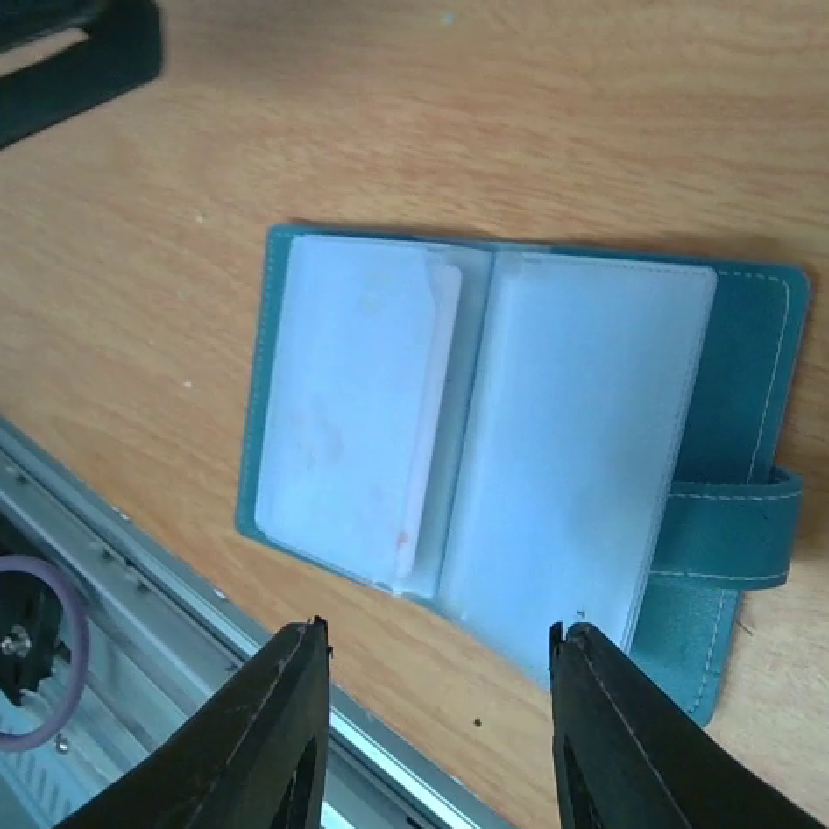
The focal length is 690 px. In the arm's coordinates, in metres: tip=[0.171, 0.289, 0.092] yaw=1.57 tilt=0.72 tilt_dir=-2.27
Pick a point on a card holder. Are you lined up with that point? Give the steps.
Card holder: pixel (726, 516)
Where the gripper would land if lowered straight down: (598, 575)
Gap right in the image ≈ 0.024 m
Gap up in the image ≈ 0.013 m
Image right, in the arm's axes = (cos(yaw), sin(yaw)) = (cos(1.57), sin(1.57)) = (0.001, 1.000)
Image up, in the arm's axes = (-sin(yaw), cos(yaw)) = (-1.000, 0.001)
Move = gap right × image right + gap up × image up = 0.024 × (0.001, 1.000) + 0.013 × (-1.000, 0.001) = (-0.013, 0.024) m
Target = tip + move = (0.171, 0.289) + (-0.013, 0.024) = (0.158, 0.313) m
Distance to move = √((-0.013)² + 0.024²) = 0.027 m
Lined up (within 0.02 m)? 0.027 ≥ 0.02, so no
